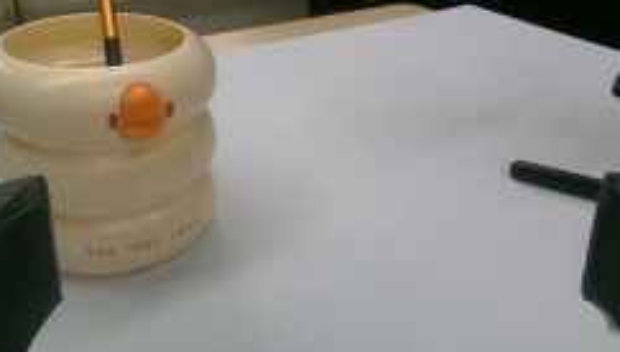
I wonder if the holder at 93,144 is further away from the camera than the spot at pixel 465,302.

no

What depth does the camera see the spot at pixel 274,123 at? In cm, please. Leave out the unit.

39.3

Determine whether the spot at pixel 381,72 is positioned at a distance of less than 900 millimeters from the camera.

yes

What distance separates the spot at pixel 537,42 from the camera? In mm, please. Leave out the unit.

596

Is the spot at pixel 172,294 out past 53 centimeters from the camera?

no

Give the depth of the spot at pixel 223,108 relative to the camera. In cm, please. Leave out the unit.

40.8

